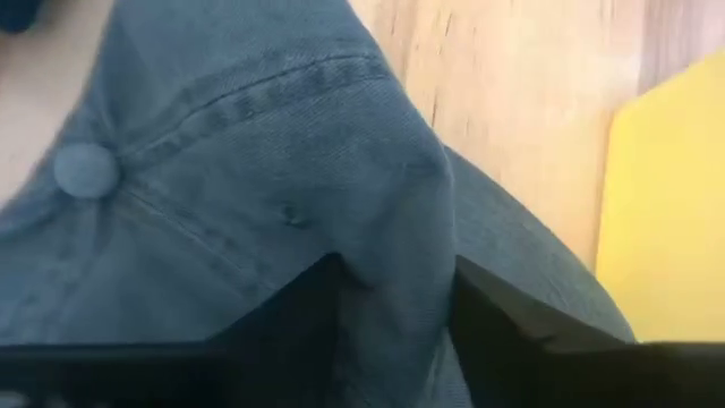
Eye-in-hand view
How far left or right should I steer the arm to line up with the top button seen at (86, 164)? left by 9.5 centimetres
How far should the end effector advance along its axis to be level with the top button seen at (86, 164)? 1.3 centimetres
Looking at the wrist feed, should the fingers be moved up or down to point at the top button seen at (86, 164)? up
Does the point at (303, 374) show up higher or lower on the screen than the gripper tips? lower
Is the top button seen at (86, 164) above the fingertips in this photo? yes
